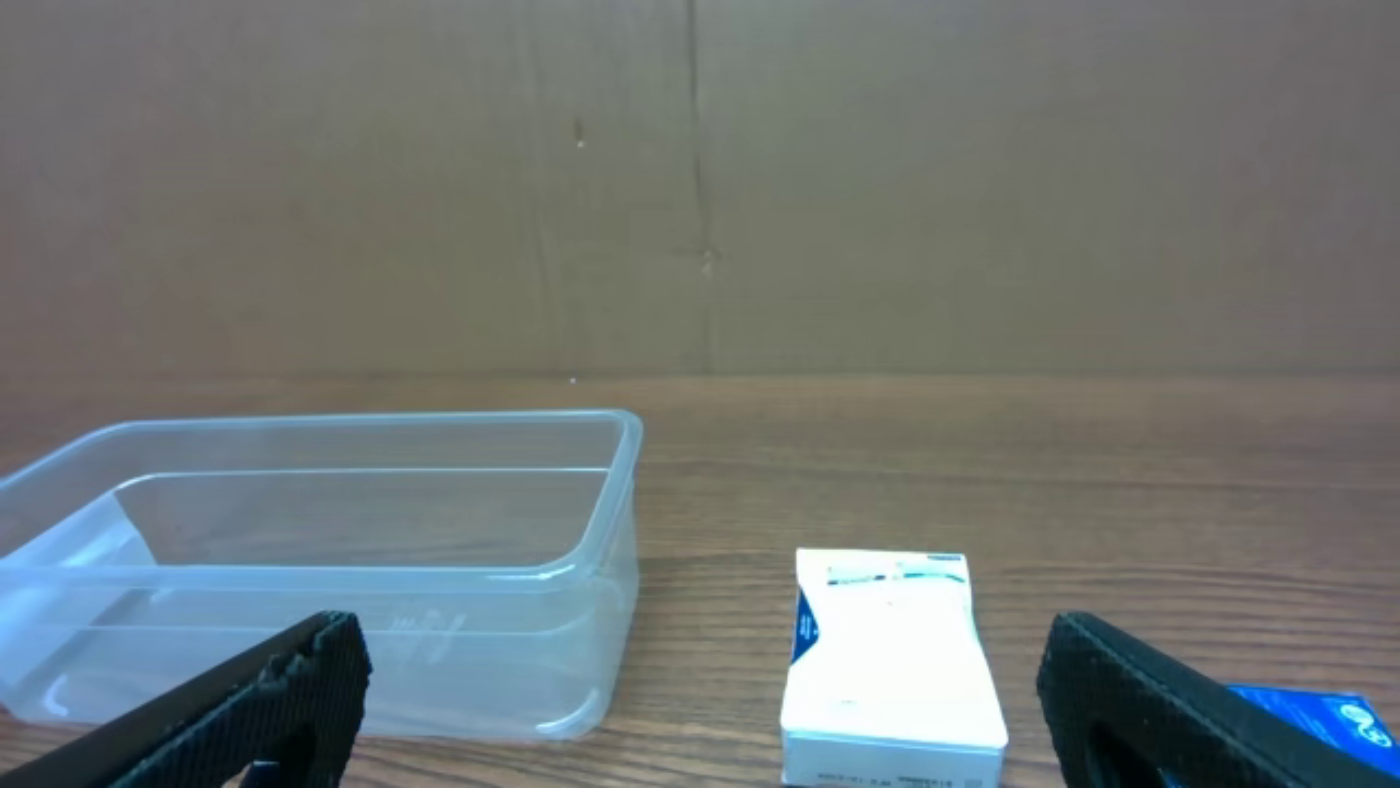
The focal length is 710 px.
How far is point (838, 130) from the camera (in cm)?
55.1
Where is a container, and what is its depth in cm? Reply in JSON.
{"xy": [434, 522], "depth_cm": 41.0}
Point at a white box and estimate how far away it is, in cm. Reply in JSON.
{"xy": [891, 710], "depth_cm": 26.0}
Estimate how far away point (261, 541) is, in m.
0.436
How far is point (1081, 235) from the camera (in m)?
0.549
